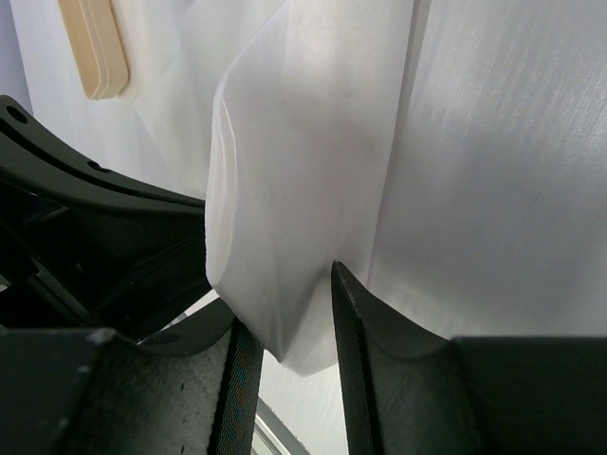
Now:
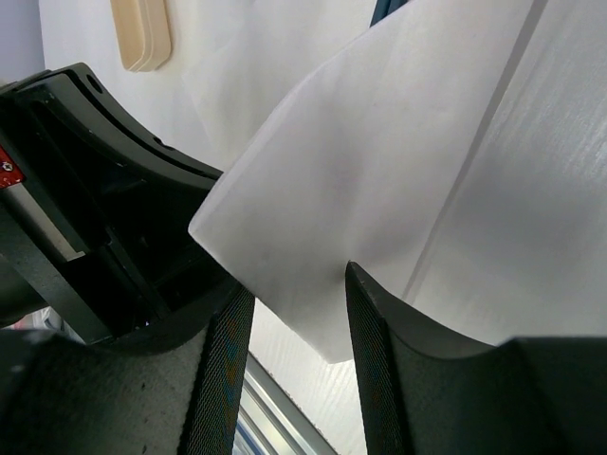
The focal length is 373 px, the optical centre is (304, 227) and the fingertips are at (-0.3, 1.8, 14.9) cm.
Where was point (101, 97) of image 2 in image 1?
[24, 127]
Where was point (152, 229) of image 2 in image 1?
[88, 255]
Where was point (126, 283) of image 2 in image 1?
[64, 312]
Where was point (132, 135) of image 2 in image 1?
[58, 162]
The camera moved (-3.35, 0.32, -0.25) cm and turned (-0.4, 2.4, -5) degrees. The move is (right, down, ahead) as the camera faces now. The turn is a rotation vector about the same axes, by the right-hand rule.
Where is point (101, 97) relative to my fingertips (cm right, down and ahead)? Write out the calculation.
Match in image 1: (24, 127)
Lens distortion: small
Corrected for the turn = (24, 127) rotated by (0.4, -2.4, 5) degrees = (9, 95)
Parallax in x = 9 − 101 = -92 px
Pixels from centre = 9 − 304 = -295 px
Depth = (focal length × move right − pixels from centre × move ahead) ÷ parallax = (373 × (-3.35) − (-295) × (-0.25)) ÷ (-92) = (-1249.55 − 73.75) ÷ (-92) = -1323.3 ÷ (-92) = 14.4 cm
Right of the camera ≈ -8.0 cm
Down from the camera ≈ -5.1 cm
Offset = (right, down, depth) − fingertips = (-8.0, -5.1, 14.4) − (-0.3, 1.8, 14.9) = (-7.7, -6.9, -0.5) cm
Between the fingers? no
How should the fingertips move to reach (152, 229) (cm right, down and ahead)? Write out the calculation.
Match in image 1: (88, 255)
Lens distortion: small
Corrected for the turn = (88, 255) rotated by (0.4, -2.4, 5) degrees = (65, 233)
Parallax in x = 65 − 152 = -87 px
Pixels from centre = 65 − 304 = -239 px
Depth = (focal length × move right − pixels from centre × move ahead) ÷ parallax = (373 × (-3.35) − (-239) × (-0.25)) ÷ (-87) = (-1249.55 − 59.75) ÷ (-87) = -1309.3 ÷ (-87) = 15.0 cm
Right of the camera = (x − centre x) × depth ÷ focal length = (152 − 304) × 15.0 ÷ 373 = -6.1 cm
Down from the camera = (y − centre y) × depth ÷ focal length = (229 − 227) × 15.0 ÷ 373 = 0.1 cm
Offset = (right, down, depth) − fingertips = (-6.1, 0.1, 15.0) − (-0.3, 1.8, 14.9) = (-5.8, -1.7, 0.1) cm
Between the fingers? no
